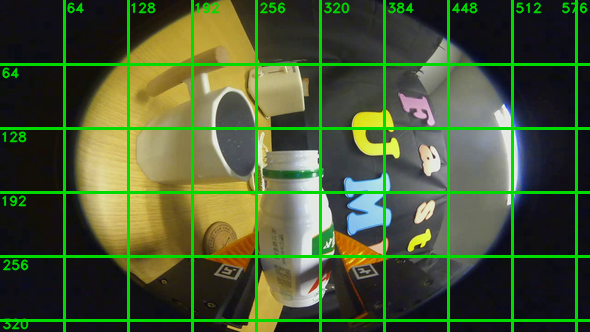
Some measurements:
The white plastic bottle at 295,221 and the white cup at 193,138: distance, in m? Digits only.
0.083
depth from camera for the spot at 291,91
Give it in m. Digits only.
0.399
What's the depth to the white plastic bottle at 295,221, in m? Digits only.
0.085
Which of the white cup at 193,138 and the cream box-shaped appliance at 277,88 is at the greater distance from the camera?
cream box-shaped appliance
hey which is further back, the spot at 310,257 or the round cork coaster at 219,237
round cork coaster at 219,237
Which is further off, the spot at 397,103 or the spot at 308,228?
spot at 397,103
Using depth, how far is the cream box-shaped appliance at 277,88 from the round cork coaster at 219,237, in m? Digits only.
0.439
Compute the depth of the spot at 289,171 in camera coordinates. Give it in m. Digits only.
0.088
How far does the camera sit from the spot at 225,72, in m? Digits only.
0.235
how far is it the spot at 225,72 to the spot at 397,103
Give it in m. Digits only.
1.049
